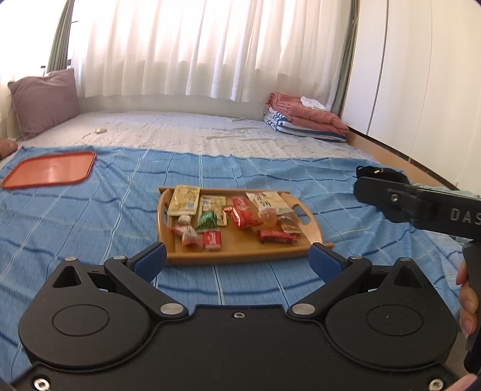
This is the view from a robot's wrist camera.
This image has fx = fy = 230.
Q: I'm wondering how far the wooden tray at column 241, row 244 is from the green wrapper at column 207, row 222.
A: 3.3 inches
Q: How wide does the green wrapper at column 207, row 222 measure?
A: 1.6 inches
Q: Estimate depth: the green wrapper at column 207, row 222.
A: 18.3 inches
